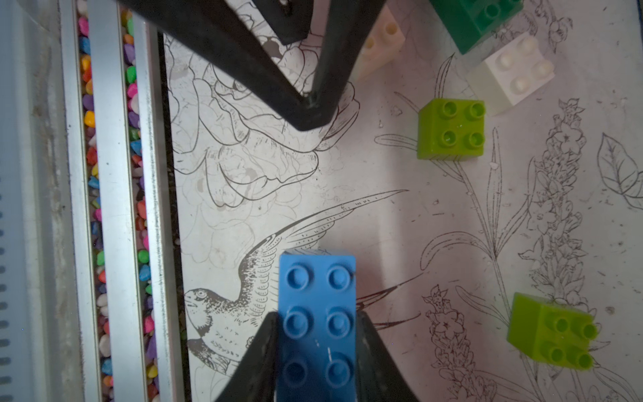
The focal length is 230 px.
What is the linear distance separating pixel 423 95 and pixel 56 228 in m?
0.259

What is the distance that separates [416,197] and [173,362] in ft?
0.631

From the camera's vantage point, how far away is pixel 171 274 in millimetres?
152

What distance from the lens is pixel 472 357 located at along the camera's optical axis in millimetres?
152

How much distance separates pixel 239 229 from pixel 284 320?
3.23 inches

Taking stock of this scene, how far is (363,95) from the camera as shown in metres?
0.155

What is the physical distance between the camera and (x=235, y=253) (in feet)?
0.500

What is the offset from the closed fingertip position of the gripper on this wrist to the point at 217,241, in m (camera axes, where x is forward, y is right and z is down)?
(0.057, -0.067, -0.023)

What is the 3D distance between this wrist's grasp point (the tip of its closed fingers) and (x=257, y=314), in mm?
73

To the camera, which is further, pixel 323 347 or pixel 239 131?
pixel 239 131

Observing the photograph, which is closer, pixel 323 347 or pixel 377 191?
pixel 323 347

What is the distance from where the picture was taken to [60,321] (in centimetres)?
14.7

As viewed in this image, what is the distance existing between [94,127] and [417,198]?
225 millimetres

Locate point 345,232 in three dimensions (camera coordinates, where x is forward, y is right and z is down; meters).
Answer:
(0.153, 0.020, 0.023)

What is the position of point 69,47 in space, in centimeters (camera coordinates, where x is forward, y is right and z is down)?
(15.2, -16.7, -9.4)

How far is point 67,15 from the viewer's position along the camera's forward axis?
15.3 cm

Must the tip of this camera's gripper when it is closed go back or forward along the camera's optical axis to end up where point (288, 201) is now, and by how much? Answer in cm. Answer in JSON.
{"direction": "forward", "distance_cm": 5.8}

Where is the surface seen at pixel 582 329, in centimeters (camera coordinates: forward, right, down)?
(13.1, 15.5, 7.2)

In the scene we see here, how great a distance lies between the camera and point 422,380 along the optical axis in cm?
15.2

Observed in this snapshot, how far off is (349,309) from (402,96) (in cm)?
13.3

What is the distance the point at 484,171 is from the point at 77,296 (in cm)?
28.4

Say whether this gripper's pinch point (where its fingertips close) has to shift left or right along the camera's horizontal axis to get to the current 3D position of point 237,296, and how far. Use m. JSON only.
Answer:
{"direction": "left", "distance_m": 0.053}

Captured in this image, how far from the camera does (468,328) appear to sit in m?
0.152

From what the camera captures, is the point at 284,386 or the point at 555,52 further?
the point at 555,52

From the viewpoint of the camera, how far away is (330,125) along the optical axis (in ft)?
0.506
